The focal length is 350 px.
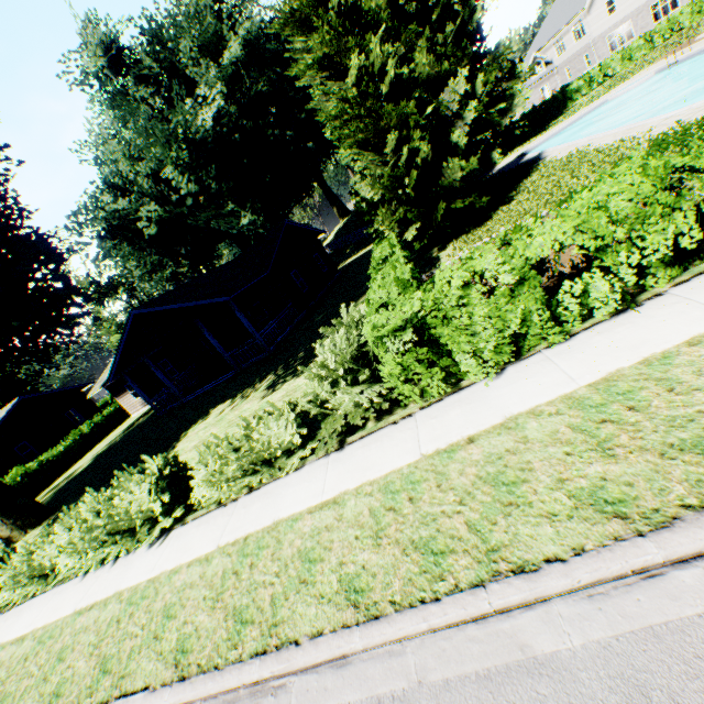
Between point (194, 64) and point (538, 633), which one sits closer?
point (538, 633)

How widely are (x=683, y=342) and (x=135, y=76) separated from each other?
3697cm

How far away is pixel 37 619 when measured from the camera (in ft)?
25.8

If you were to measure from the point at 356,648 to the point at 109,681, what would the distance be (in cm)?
410

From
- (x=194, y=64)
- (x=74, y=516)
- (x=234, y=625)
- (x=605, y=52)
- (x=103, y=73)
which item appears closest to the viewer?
(x=234, y=625)

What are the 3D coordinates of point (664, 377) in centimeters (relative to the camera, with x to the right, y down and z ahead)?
(341, 28, 383)

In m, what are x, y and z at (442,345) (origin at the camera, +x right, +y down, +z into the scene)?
(1.51, -0.10, 5.84)

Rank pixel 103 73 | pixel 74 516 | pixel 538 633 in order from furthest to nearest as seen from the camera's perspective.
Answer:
pixel 103 73, pixel 74 516, pixel 538 633

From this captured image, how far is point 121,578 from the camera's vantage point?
23.7 feet

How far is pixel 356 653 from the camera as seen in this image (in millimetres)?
3406

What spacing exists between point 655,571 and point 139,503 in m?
8.94

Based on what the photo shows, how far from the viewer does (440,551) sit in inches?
144

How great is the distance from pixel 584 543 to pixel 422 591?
59.9 inches

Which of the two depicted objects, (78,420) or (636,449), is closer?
(636,449)

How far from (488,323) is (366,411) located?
2.60 m

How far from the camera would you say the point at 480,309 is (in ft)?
17.2

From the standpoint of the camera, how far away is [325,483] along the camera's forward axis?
5859 mm

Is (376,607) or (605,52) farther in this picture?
(605,52)

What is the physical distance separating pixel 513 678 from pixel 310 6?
18.2m

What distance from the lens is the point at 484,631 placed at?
2.96 metres

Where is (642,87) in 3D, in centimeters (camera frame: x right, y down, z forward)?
(2022, -1839, 2447)

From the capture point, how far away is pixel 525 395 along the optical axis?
4.86 meters

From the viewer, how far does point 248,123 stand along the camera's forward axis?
1113 inches
